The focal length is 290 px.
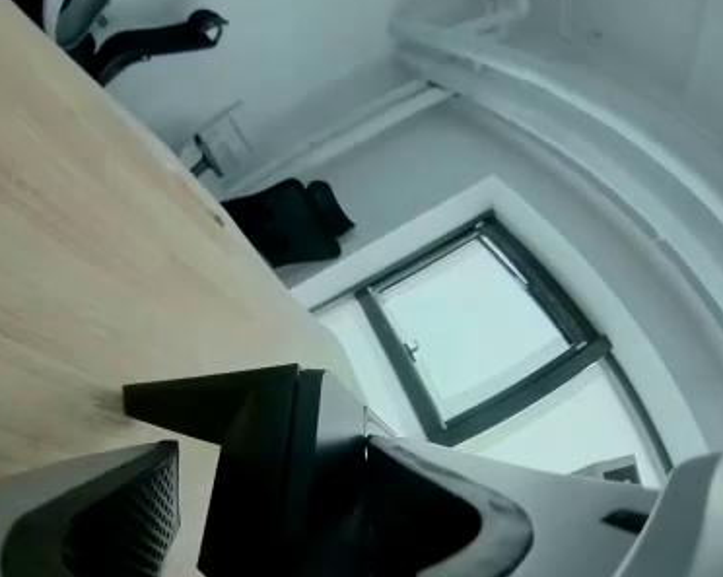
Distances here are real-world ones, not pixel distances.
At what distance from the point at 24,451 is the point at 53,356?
0.04 m

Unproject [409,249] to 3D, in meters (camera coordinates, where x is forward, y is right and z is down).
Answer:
(1.647, 0.260, -0.209)

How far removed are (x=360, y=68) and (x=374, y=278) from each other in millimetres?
1411

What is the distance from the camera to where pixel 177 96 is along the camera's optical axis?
51.07 inches

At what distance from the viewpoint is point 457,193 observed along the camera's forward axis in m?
1.50

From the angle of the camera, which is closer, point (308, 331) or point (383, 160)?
point (308, 331)

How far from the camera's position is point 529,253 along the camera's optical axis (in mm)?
1540

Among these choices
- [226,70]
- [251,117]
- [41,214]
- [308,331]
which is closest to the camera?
[41,214]

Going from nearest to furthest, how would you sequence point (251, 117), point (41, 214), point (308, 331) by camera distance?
point (41, 214), point (308, 331), point (251, 117)

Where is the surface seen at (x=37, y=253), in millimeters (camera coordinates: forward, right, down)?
(82, -146, -18)

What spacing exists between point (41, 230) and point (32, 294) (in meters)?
0.04

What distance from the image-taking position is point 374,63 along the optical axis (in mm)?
1775

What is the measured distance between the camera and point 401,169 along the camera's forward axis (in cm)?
167.9

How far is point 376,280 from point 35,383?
1640 mm

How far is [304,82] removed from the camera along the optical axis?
1651 mm

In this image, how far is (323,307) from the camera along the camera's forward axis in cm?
167.1

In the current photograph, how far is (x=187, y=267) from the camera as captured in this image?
8.91 inches

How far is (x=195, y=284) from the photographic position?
22.5 centimetres

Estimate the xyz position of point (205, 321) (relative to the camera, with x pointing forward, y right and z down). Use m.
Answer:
(0.211, -0.124, 0.027)

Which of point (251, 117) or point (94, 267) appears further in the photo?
point (251, 117)

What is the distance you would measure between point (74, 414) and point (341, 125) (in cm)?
188.0

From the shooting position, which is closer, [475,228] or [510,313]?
[510,313]

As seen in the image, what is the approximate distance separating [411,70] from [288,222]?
1424 millimetres
